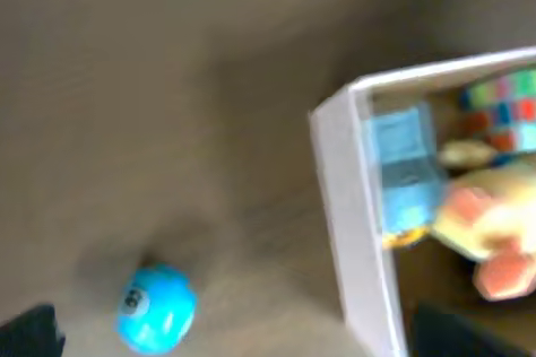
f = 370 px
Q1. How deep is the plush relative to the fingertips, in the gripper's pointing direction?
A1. Approximately 5.2 inches

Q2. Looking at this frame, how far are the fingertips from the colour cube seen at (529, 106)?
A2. Approximately 10.9 inches

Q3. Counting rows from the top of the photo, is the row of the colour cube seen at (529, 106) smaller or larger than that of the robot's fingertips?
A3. Smaller

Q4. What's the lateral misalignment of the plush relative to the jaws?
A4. Right 6.5 inches

